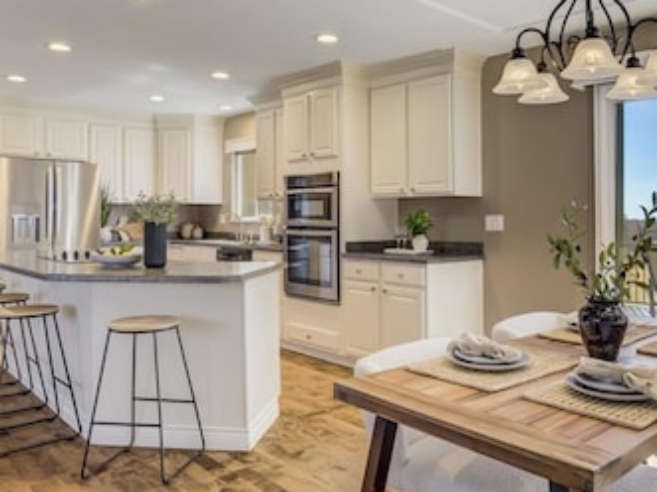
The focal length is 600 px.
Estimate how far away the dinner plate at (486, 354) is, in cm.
190.1
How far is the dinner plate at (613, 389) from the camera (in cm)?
157.4
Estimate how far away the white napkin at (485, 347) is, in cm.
192.7
